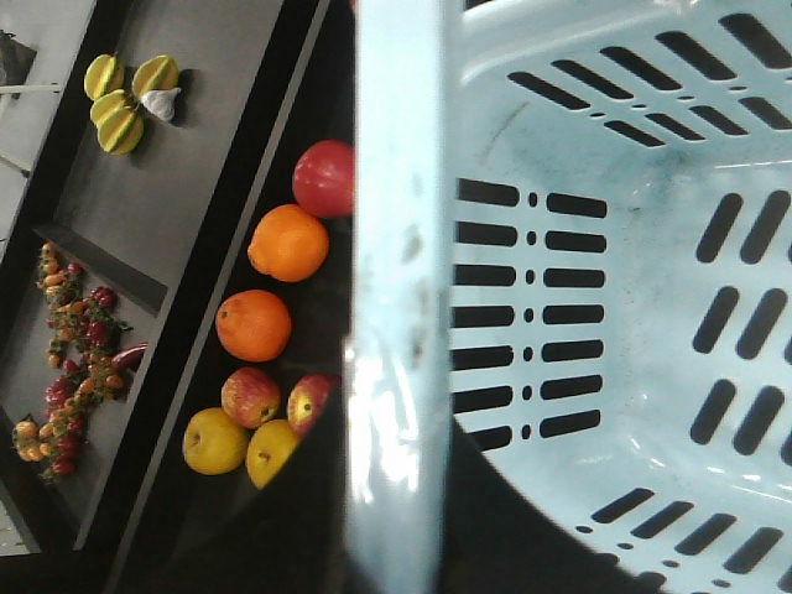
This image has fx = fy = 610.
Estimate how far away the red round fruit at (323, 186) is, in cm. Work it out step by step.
Actual size ≈ 8.8 cm
Endpoints: (323, 140), (323, 217)
Apparent size = 217 - 140 = 77 px
Distance from the camera = focal length · actual size / apparent size = 610 · 8.8 / 77 = 69.7 cm
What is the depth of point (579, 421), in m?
0.282
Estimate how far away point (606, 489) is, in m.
0.263
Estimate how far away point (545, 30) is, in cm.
19.5
